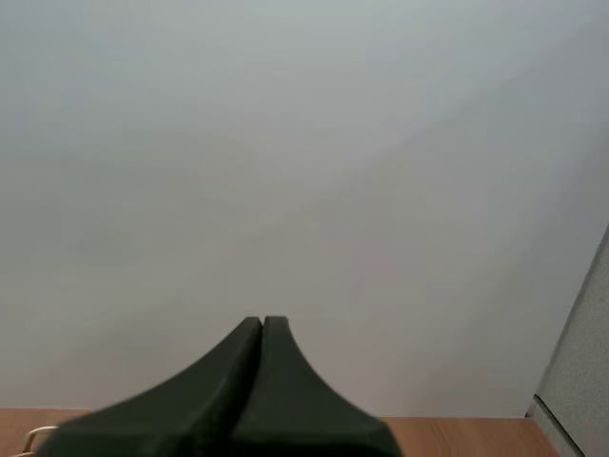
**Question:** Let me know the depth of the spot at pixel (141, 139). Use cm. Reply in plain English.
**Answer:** In camera coordinates, the spot at pixel (141, 139) has a depth of 37.8 cm.

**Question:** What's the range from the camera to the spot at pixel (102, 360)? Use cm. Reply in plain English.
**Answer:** Measured from the camera, the spot at pixel (102, 360) is 50.7 cm away.

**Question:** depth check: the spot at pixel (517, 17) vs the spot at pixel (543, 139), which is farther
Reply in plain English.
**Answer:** Of the pair the spot at pixel (517, 17) and the spot at pixel (543, 139), the one farther out is the spot at pixel (543, 139).

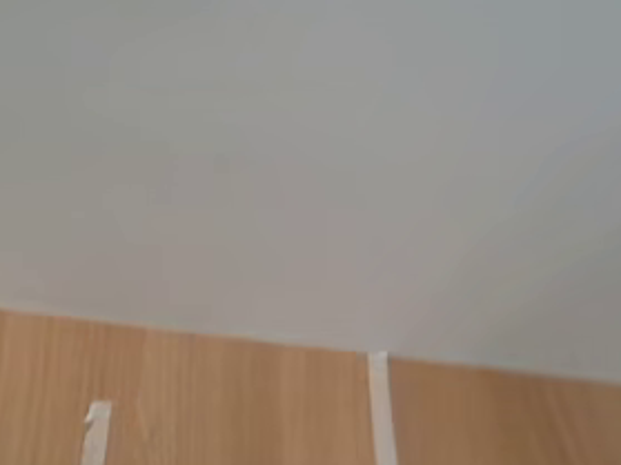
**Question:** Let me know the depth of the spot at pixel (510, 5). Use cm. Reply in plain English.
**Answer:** In camera coordinates, the spot at pixel (510, 5) has a depth of 37.0 cm.

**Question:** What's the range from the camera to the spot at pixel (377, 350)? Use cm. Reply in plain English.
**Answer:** Measured from the camera, the spot at pixel (377, 350) is 54.1 cm away.

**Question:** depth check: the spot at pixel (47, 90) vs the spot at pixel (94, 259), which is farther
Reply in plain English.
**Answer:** Of the pair the spot at pixel (47, 90) and the spot at pixel (94, 259), the one farther out is the spot at pixel (94, 259).

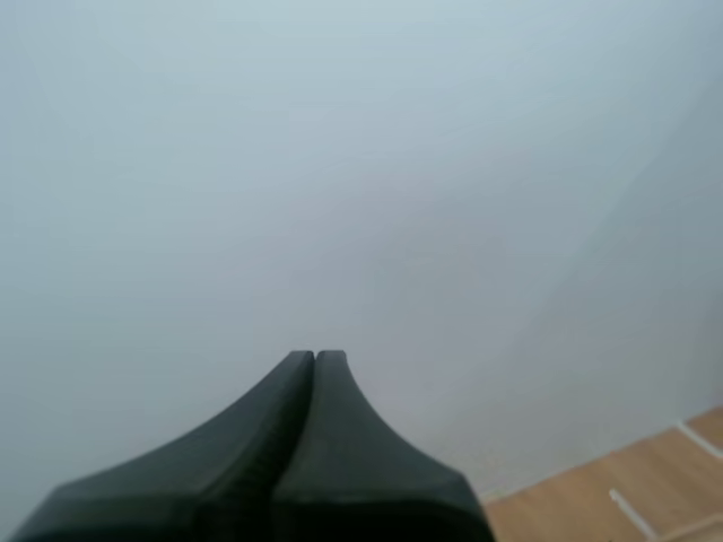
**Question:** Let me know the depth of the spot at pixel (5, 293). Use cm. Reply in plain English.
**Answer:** In camera coordinates, the spot at pixel (5, 293) has a depth of 42.6 cm.

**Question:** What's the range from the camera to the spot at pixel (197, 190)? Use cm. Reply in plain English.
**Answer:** Measured from the camera, the spot at pixel (197, 190) is 42.9 cm away.

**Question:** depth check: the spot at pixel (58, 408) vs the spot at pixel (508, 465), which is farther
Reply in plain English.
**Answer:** Of the pair the spot at pixel (58, 408) and the spot at pixel (508, 465), the one farther out is the spot at pixel (508, 465).

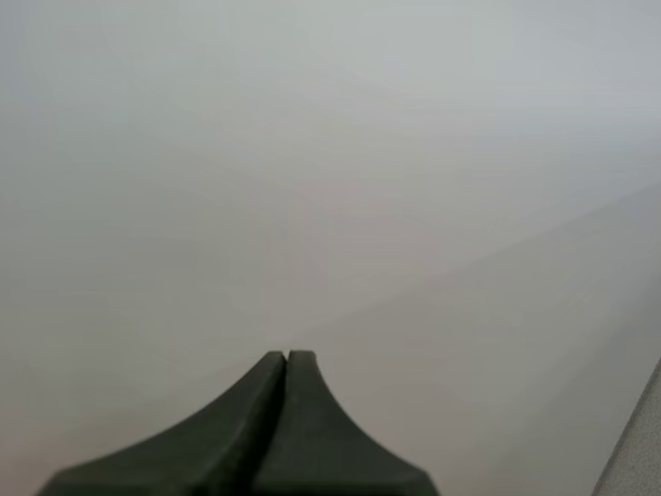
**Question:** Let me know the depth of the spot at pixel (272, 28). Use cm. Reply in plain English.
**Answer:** In camera coordinates, the spot at pixel (272, 28) has a depth of 35.3 cm.

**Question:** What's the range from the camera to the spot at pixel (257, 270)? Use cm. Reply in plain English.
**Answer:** Measured from the camera, the spot at pixel (257, 270) is 43.0 cm away.

